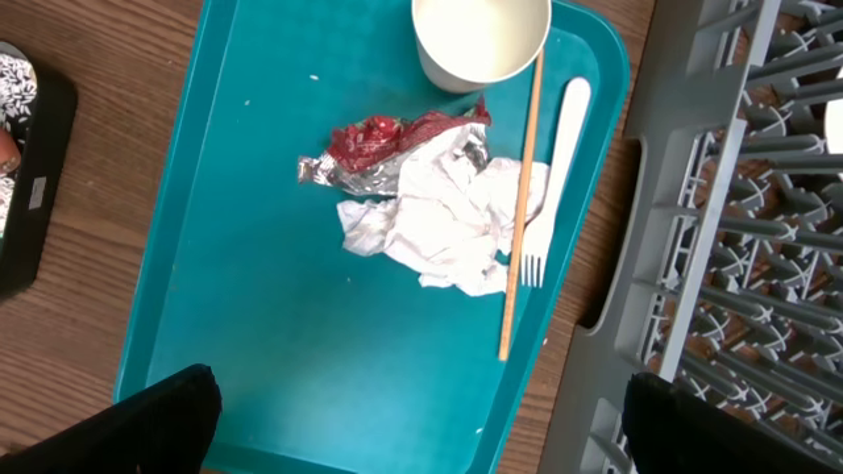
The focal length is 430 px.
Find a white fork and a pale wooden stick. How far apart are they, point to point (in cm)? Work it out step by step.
White fork: pixel (564, 157), depth ≈ 32.1 cm
Pale wooden stick: pixel (522, 210), depth ≈ 32.3 cm
Gap across the image ≈ 5.1 cm
Depth gap = 32.3 − 32.1 = 0.2 cm
Distance = √(gap across the image² + depth gap²) = √(5.1² + 0.2²) = 5.1 cm
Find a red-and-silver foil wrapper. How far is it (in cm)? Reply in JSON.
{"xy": [389, 138], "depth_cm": 27.6}
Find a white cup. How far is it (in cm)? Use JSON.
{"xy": [481, 32], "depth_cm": 23.9}
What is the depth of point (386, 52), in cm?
30.7
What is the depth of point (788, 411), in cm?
35.9
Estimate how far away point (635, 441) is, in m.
0.091
